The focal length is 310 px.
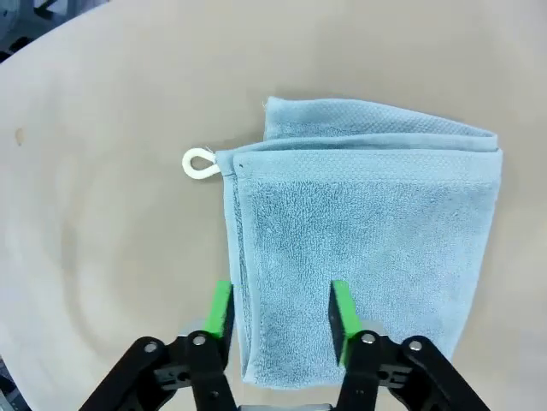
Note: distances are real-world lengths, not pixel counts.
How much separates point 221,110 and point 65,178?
0.554 feet

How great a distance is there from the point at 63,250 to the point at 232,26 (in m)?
0.262

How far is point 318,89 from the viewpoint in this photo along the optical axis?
0.624 feet

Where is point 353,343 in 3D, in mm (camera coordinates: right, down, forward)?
(28, 47, 101)

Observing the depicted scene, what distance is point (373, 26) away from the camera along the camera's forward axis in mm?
173

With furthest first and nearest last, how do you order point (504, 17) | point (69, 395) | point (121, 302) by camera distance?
1. point (69, 395)
2. point (121, 302)
3. point (504, 17)

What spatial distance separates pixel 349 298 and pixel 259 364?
4.48 inches

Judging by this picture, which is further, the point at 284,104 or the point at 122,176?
the point at 122,176

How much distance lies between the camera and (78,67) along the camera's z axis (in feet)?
0.705

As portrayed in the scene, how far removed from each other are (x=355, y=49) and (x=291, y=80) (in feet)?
0.159

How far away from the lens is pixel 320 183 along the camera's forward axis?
18.3 centimetres

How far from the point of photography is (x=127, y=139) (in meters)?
0.221

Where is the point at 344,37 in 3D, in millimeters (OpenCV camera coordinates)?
(46, -115, 179)

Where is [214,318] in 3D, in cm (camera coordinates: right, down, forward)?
(-2.4, 4.2, 11.5)

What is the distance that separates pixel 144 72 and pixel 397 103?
0.185 meters

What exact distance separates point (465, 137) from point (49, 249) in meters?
0.386

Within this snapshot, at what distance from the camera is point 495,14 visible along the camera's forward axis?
0.494ft

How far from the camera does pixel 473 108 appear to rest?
17.3 cm

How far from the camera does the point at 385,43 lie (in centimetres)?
17.4

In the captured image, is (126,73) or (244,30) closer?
(244,30)

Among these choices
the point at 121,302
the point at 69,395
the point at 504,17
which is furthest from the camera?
the point at 69,395

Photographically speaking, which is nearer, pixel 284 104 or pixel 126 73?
pixel 284 104

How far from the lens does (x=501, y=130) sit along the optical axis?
0.172m
